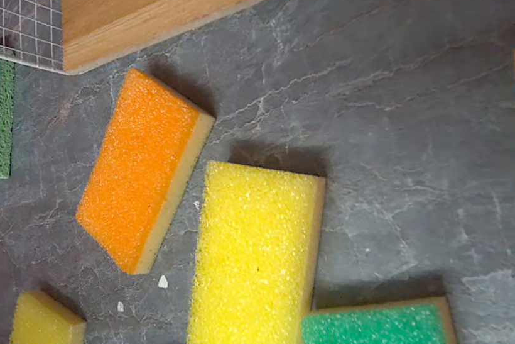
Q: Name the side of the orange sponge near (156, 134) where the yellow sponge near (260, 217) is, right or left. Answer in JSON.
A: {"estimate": "right"}
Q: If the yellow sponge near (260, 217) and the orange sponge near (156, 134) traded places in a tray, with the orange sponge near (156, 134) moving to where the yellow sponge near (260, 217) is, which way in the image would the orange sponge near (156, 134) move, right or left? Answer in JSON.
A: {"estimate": "right"}
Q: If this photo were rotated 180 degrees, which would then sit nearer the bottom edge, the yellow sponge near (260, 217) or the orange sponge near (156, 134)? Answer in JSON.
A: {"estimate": "the orange sponge"}
